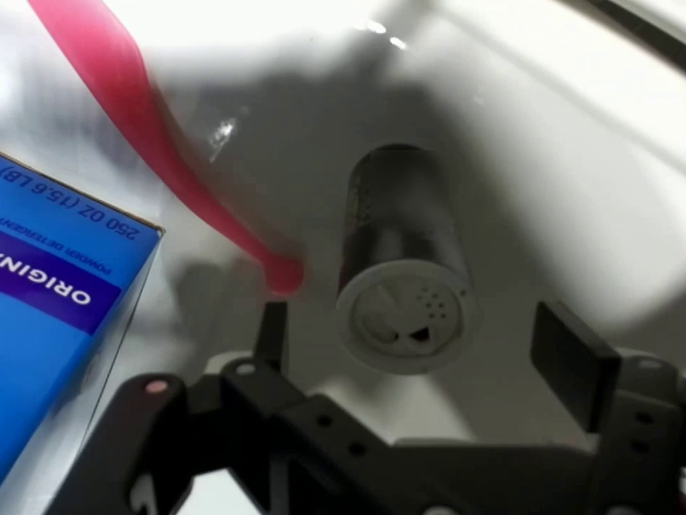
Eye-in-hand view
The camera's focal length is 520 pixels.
<question>Camera-to-black container @ (x=403, y=207) range? Roughly is fine.</question>
<answer>Approximately 17 centimetres.</answer>
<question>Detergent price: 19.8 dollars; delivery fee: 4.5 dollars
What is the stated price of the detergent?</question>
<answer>19.8 dollars</answer>
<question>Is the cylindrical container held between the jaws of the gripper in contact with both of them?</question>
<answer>No, it is not.</answer>
<question>How far away from the viewer does the spot at pixel (x=489, y=451) sit? Roughly is fine.</question>
<answer>Approximately 10 centimetres.</answer>
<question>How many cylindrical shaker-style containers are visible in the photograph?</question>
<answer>One</answer>
<question>Tell me if the pink-red strip @ (x=113, y=71) is nearer to the camera than 40 centimetres.</question>
<answer>Yes.</answer>
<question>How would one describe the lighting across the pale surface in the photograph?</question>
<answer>The lighting is uneven, with bright areas and broad dark shadows across the surface.</answer>
